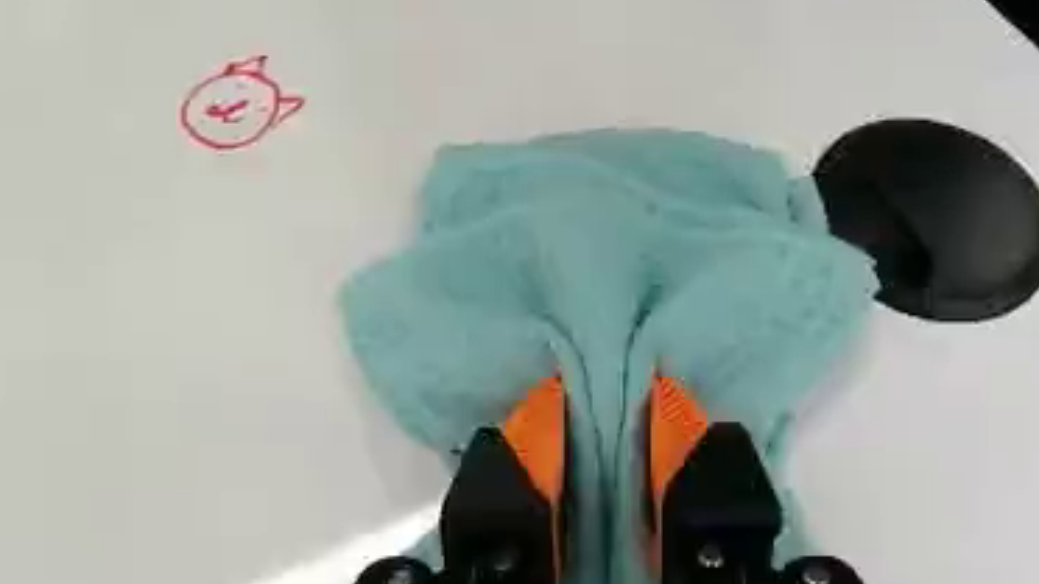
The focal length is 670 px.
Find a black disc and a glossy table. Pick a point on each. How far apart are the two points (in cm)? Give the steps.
Black disc: at (937, 219), depth ~ 24.7 cm
Glossy table: at (18, 381), depth ~ 22.4 cm
Difference across the image ~ 32.7 cm
Depth difference = 24.7 - 22.4 = 2.3 cm
Straight-line distance = sqrt(difference across the image**2 + depth difference**2) = sqrt(32.7**2 + 2.3**2) = 32.8 cm
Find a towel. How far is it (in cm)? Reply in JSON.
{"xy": [643, 252], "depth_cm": 22.1}
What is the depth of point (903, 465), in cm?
20.9
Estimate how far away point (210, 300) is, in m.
0.237
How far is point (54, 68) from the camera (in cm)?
28.8
